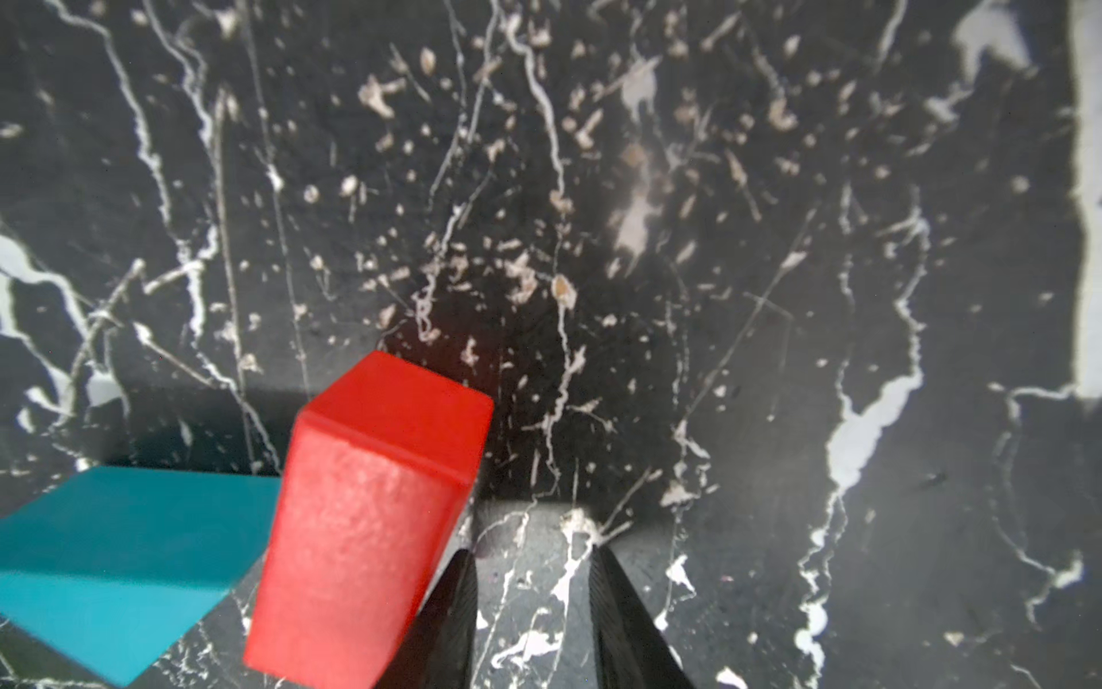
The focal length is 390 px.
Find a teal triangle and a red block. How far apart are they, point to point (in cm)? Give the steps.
Teal triangle: pixel (128, 551), depth ≈ 7.2 cm
Red block: pixel (388, 438), depth ≈ 6.1 cm
Gap across the image ≈ 5.7 cm
Depth gap = 7.2 − 6.1 = 1.1 cm
Distance = √(gap across the image² + depth gap²) = √(5.7² + 1.1²) = 5.8 cm
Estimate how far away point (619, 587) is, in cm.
7.9
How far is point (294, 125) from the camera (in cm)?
7.3
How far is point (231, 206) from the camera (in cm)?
7.8
